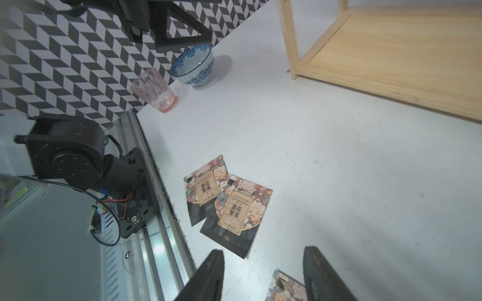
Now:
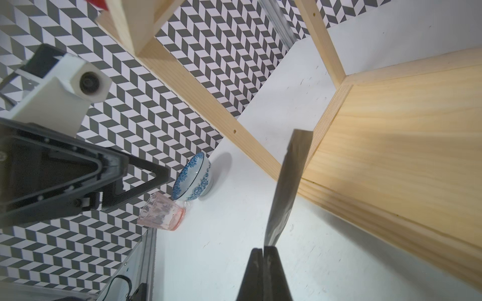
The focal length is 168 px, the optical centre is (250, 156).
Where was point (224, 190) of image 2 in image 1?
[228, 80]
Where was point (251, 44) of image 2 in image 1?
out of view
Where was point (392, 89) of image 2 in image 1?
[376, 19]
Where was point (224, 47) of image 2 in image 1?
out of view
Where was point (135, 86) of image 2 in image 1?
out of view
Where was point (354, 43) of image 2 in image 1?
out of view
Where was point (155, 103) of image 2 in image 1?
out of view
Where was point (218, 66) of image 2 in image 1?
out of view
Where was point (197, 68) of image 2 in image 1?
out of view
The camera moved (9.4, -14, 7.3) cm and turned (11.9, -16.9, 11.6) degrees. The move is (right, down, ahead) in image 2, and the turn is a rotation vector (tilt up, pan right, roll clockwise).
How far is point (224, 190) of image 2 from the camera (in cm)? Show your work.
In image 1: (228, 80)
Lens distortion: small, but non-square pixels can throw off triangulation
Depth by eye ≈ 33.0 cm
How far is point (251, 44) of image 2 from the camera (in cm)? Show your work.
In image 1: out of view, so can't triangulate
Depth by eye ≈ 54.6 cm
